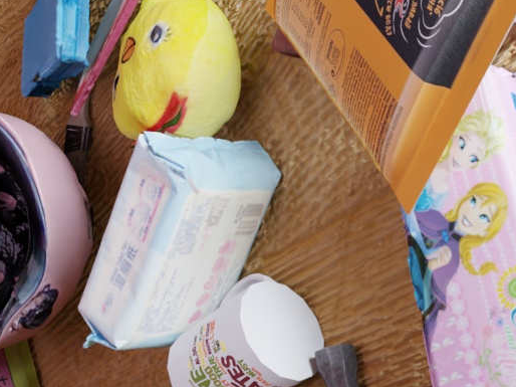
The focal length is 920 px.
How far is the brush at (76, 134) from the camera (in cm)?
92.1
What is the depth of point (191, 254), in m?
0.670
